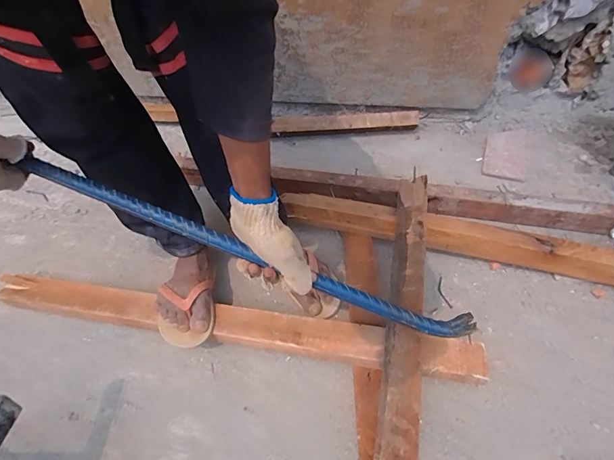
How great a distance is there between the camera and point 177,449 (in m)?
0.597

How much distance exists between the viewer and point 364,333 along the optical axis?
0.608 meters

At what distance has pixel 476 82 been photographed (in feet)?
2.927

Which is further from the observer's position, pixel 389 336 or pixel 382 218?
pixel 382 218

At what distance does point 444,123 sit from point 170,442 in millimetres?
923

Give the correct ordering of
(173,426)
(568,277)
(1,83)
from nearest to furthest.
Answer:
(1,83) < (173,426) < (568,277)

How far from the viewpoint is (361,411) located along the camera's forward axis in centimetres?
57.4

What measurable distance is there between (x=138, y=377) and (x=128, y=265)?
249 mm

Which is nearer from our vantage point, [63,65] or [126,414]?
[63,65]

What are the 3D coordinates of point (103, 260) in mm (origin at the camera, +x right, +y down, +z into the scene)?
(-430, 64, 840)

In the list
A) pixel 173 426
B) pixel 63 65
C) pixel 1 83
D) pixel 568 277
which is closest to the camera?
pixel 63 65

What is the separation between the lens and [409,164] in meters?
0.949

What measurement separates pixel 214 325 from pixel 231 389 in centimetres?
10.8

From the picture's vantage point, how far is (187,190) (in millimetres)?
674

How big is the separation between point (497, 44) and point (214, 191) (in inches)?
27.29

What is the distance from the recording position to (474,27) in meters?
0.796

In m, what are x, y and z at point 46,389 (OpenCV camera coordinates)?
(-0.439, 0.270, 0.673)

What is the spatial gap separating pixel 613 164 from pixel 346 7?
72.1 cm

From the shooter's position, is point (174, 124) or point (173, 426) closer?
point (173, 426)

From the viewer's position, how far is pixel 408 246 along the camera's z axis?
0.637 metres

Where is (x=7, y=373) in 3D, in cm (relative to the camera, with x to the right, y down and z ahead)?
(-52.2, 25.2, 69.9)

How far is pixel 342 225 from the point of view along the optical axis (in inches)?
30.25

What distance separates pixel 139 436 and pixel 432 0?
955 millimetres
